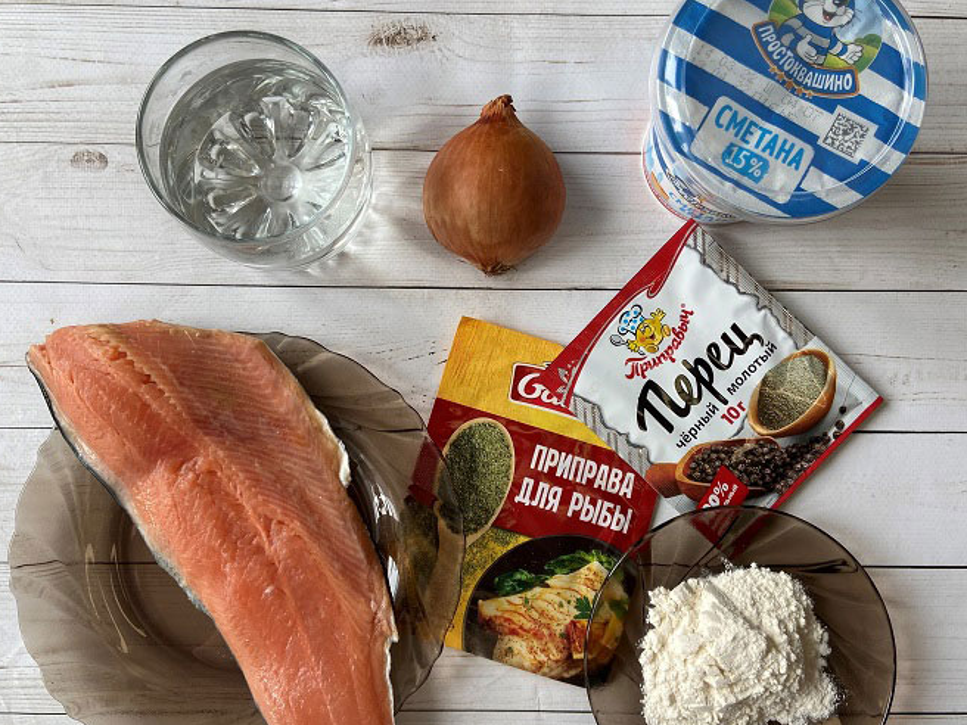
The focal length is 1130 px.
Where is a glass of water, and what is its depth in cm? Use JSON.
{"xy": [255, 149], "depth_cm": 46.2}
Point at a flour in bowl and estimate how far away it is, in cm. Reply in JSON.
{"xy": [733, 662], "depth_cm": 42.2}
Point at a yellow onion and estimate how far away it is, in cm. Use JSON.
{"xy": [494, 190], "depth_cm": 43.0}
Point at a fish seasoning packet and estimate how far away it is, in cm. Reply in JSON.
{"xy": [532, 507], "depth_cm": 46.4}
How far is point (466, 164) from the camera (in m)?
0.433
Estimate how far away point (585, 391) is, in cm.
46.4
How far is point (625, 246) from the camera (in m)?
0.470
